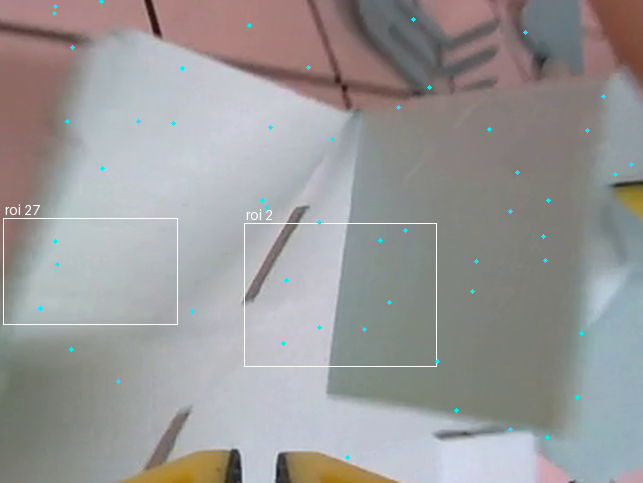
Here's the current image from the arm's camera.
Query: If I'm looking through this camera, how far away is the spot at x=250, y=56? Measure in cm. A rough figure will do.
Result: Estimated at 29 centimetres.
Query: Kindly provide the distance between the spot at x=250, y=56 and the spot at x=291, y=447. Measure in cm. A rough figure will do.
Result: About 16 centimetres apart.
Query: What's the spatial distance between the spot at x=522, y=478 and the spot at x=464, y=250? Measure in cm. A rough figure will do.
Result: Somewhere around 22 centimetres.
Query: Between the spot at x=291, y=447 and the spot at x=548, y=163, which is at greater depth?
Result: The spot at x=291, y=447 is further away.
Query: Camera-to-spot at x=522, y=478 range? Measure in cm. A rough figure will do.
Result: Its depth is about 29 centimetres.
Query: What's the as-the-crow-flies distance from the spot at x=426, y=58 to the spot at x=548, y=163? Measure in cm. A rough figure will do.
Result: approx 32 centimetres
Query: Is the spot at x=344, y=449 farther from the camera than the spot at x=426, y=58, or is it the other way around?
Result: The spot at x=426, y=58 is farther.
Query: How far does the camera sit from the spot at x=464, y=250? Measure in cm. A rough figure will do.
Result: Estimated at 10 centimetres.
